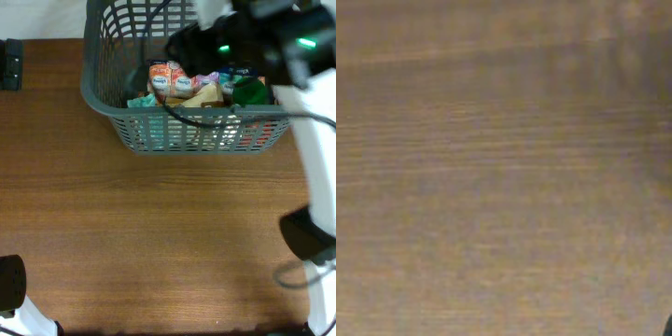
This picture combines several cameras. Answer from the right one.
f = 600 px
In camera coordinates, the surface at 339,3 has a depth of 52 centimetres.
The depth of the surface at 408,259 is 48 centimetres.
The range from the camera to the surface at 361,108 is 51 centimetres.
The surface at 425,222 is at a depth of 48 centimetres.
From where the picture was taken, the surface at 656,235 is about 48 centimetres away.
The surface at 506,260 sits 48 centimetres from the camera.
